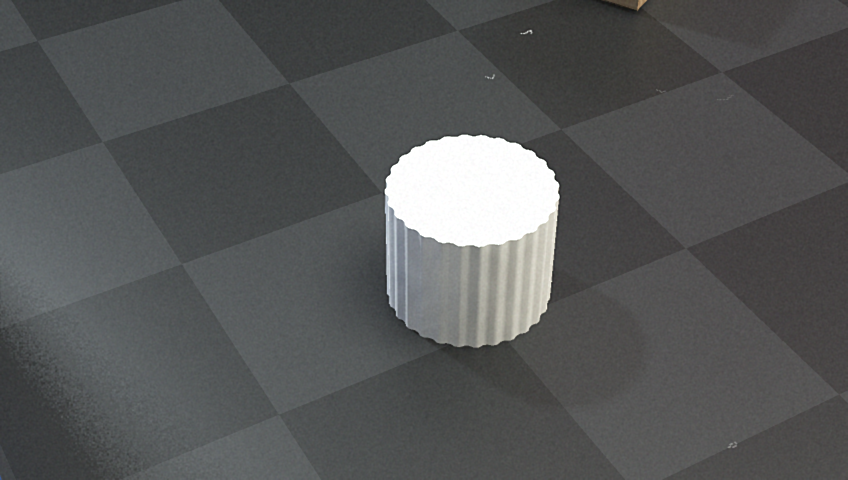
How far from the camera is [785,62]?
35.5cm

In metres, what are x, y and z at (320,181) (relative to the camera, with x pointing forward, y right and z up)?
(0.319, -0.023, 0.013)

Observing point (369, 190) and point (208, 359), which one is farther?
point (369, 190)

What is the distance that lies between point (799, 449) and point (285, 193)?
12.4cm

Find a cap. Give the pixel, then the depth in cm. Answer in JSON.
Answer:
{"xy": [470, 239], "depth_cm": 26.4}

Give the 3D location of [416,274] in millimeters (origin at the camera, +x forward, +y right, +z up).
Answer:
(274, -1, -7)

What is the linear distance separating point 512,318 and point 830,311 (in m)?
0.067

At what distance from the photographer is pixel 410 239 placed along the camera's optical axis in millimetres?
268

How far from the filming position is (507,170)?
279mm

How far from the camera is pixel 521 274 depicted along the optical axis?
27.2 centimetres

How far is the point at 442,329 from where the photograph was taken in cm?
27.9

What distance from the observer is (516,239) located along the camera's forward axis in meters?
0.264

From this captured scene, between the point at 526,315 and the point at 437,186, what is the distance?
0.103 ft

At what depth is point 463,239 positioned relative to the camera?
264 millimetres

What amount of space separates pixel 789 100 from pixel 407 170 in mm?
114

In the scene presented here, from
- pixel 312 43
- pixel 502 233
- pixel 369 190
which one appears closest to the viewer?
pixel 502 233

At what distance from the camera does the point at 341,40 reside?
361 millimetres
